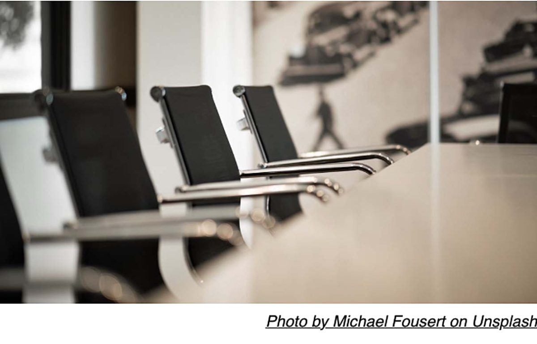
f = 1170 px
Query: How far away from the viewer does the chair backrest cushion at 100,153 sit?
Result: 3.58 m, roughly.
